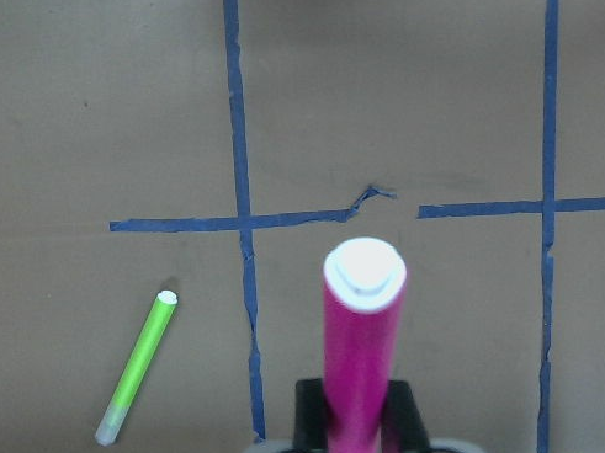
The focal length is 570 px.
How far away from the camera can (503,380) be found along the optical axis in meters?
0.472

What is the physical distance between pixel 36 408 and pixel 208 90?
0.285 metres

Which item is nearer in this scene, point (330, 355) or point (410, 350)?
point (330, 355)

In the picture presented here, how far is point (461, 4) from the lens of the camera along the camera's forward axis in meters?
0.413

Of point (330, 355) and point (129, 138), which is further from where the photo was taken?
point (129, 138)

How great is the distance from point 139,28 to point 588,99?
34.0 cm

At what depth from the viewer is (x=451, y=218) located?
1.455ft

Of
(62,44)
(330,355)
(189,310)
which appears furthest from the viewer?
(189,310)

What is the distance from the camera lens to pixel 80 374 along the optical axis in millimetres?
455

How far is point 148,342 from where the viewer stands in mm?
440

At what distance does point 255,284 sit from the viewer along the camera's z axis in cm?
44.7

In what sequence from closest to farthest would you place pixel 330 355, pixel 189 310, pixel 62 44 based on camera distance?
pixel 330 355 < pixel 62 44 < pixel 189 310

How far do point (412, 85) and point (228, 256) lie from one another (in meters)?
0.191

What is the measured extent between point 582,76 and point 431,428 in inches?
12.07

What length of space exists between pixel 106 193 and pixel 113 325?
10.3cm

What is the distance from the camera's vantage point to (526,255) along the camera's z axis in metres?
0.452

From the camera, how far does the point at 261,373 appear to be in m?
0.461

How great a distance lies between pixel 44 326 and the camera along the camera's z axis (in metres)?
0.446

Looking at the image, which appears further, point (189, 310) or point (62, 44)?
point (189, 310)

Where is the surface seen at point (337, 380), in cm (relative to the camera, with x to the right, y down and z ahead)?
(0.8, 3.6, 13.3)

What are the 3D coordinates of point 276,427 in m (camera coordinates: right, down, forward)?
(-0.021, 0.164, 0.471)

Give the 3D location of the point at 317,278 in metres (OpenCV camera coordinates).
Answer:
(0.012, 0.041, 0.448)

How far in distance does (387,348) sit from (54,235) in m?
0.372
